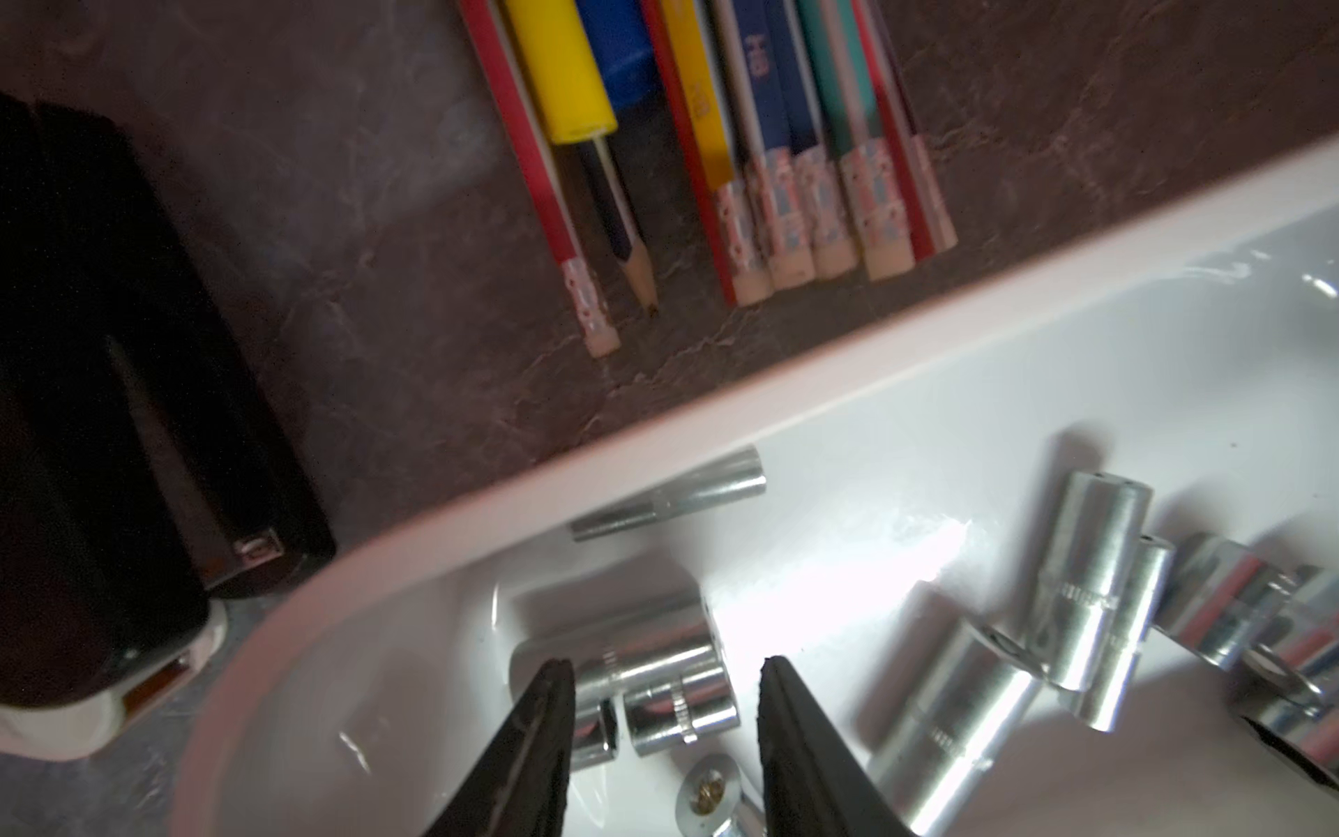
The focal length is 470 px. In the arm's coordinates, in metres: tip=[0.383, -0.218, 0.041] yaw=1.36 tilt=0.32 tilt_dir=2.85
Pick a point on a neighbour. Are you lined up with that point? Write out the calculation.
Neighbour: at (653, 660)
Going straight down, the gripper lands at: (663, 643)
Gap right in the image ≈ -0.002 m
Gap up in the image ≈ -0.004 m
Image right, in the arm's axes = (cos(yaw), sin(yaw)) = (cos(1.36), sin(1.36)) = (0.209, 0.978)
Image up, in the arm's axes = (-sin(yaw), cos(yaw)) = (-0.978, 0.209)
Move = gap right × image right + gap up × image up = -0.002 × (0.209, 0.978) + (-0.004) × (-0.978, 0.209) = (0.003, -0.003) m
Goal = tip + move = (0.383, -0.218) + (0.003, -0.003) = (0.386, -0.221) m
Length of the move = √(0.003² + (-0.003)²) = 0.004 m
Lined up (within 0.02 m)? 0.004 < 0.02, so yes
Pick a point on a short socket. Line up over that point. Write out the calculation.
Short socket: at (681, 714)
Going straight down, the gripper lands at: (663, 643)
Gap right in the image ≈ 0.004 m
Gap up in the image ≈ -0.017 m
Image right, in the arm's axes = (cos(yaw), sin(yaw)) = (cos(1.36), sin(1.36)) = (0.209, 0.978)
Image up, in the arm's axes = (-sin(yaw), cos(yaw)) = (-0.978, 0.209)
Move = gap right × image right + gap up × image up = 0.004 × (0.209, 0.978) + (-0.017) × (-0.978, 0.209) = (0.017, 0.000) m
Goal = tip + move = (0.383, -0.218) + (0.017, 0.000) = (0.400, -0.218) m
Length of the move = √(0.017² + 0.000²) = 0.017 m
Lined up before moving (within 0.02 m)? 0.017 < 0.02, so yes
